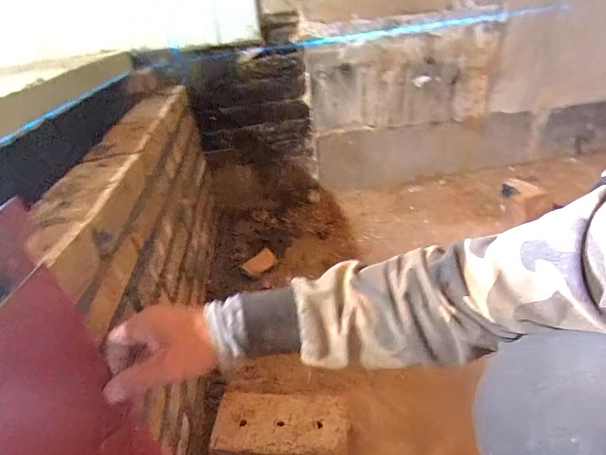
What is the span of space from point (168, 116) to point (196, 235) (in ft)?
1.03

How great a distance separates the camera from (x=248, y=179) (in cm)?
154.1

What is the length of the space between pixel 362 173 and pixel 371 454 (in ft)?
3.75

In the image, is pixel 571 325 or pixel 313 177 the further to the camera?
pixel 313 177

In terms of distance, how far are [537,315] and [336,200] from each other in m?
1.25

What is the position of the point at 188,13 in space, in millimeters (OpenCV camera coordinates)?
(-361, -674, 1175)

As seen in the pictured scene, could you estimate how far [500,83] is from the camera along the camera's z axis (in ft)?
4.82

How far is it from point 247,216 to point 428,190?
30.66 inches

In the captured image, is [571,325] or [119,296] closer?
[571,325]

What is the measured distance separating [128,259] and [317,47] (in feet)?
3.50

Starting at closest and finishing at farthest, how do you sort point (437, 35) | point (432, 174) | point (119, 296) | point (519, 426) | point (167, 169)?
point (519, 426) < point (119, 296) < point (167, 169) < point (437, 35) < point (432, 174)

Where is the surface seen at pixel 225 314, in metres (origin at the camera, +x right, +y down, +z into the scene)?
(-0.075, 0.085, 0.362)

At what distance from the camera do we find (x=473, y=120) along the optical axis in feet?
5.05

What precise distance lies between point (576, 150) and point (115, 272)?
1989 millimetres

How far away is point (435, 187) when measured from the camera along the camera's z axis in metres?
1.60

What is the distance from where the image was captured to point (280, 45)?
4.109 ft

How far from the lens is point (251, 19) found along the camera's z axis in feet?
3.70

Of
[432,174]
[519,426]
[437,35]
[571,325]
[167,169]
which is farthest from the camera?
[432,174]

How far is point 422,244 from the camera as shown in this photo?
4.031 feet

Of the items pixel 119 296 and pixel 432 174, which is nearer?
pixel 119 296

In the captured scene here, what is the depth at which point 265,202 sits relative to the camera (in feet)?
5.25

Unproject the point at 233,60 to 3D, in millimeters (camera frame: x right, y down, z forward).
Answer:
(-231, -553, 1231)

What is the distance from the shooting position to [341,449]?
60.3 centimetres
